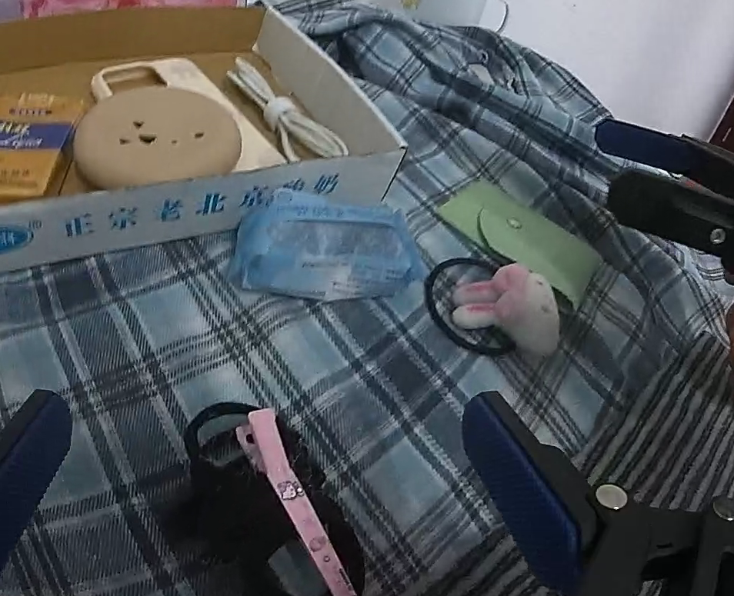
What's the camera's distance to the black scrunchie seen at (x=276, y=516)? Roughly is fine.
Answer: About 0.13 metres
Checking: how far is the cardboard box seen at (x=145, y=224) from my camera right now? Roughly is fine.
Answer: About 0.18 metres
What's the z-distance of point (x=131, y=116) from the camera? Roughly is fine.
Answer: About 0.20 metres
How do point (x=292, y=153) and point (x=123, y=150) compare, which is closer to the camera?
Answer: Point (x=123, y=150)
